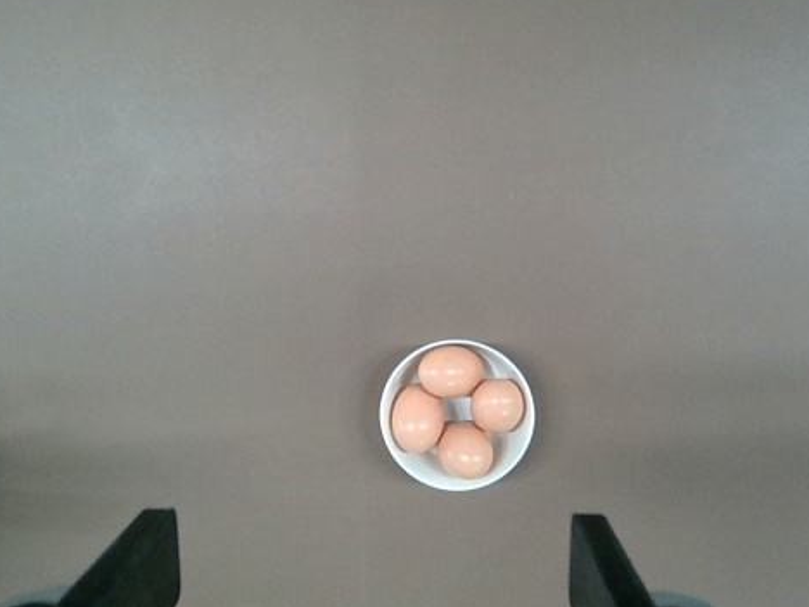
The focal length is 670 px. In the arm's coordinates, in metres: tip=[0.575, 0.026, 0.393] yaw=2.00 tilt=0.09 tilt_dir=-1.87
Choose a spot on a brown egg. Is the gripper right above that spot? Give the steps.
Brown egg: at (452, 369)
Spot straight below the gripper: (439, 329)
Error right in the picture ≈ 0.012 m
Error up in the picture ≈ -0.025 m
Picture right, in the arm's axes = (cos(yaw), sin(yaw)) = (cos(2.00), sin(2.00)) = (-0.416, 0.909)
Picture up, in the arm's axes = (-sin(yaw), cos(yaw)) = (-0.909, -0.416)
Move = error right * picture right + error up * picture up = 0.012 * (-0.416, 0.909) + (-0.025) * (-0.909, -0.416) = (0.018, 0.021) m
Target = tip + move = (0.575, 0.026) + (0.018, 0.021) = (0.593, 0.047) m
Length of the move = sqrt(0.018^2 + 0.021^2) = 0.028 m
Lined up (within 0.02 m)? 0.028 >= 0.02, so no
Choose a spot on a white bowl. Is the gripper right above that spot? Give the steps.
White bowl: at (422, 464)
Spot straight below the gripper: (439, 329)
Error right in the picture ≈ -0.013 m
Error up in the picture ≈ -0.102 m
Picture right, in the arm's axes = (cos(yaw), sin(yaw)) = (cos(2.00), sin(2.00)) = (-0.416, 0.909)
Picture up, in the arm's axes = (-sin(yaw), cos(yaw)) = (-0.909, -0.416)
Move = error right * picture right + error up * picture up = -0.013 * (-0.416, 0.909) + (-0.102) * (-0.909, -0.416) = (0.098, 0.031) m
Target = tip + move = (0.575, 0.026) + (0.098, 0.031) = (0.673, 0.057) m
Length of the move = sqrt(0.098^2 + 0.031^2) = 0.103 m
Lined up (within 0.02 m)? 0.103 >= 0.02, so no
